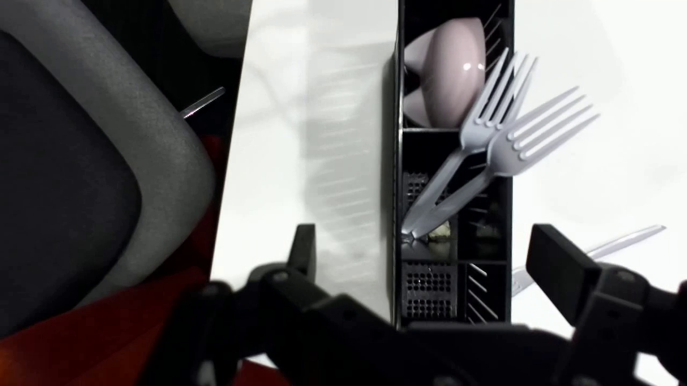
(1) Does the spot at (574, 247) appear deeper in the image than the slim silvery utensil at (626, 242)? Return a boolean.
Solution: False
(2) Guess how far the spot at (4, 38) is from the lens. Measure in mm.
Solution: 504 millimeters.
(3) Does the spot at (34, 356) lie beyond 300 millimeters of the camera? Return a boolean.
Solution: True
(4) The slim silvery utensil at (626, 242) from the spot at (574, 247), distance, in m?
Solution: 0.237 meters.
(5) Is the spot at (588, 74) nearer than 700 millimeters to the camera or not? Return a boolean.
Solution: True
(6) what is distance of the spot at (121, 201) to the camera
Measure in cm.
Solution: 54.2 centimeters.
